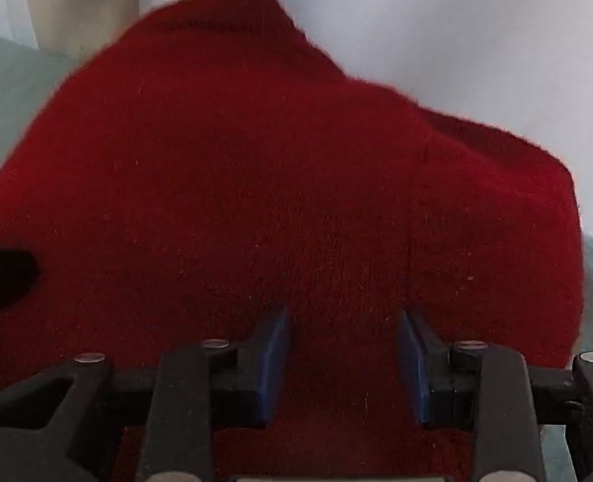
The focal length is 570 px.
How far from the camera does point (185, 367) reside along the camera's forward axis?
89 mm

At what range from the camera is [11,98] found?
369 millimetres

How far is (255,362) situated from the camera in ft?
0.319

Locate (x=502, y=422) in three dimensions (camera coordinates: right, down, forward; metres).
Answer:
(0.027, 0.025, 0.071)

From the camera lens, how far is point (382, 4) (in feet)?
0.834

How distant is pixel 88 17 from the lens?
0.320 m

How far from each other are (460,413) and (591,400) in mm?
23

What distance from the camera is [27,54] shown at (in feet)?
1.236

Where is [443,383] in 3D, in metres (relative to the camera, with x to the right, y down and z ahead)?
(0.025, 0.025, 0.093)

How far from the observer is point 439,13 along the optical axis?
0.246 m

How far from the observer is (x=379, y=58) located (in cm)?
27.8

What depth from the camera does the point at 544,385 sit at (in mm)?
85

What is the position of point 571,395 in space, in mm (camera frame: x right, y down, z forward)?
(44, 26, 83)
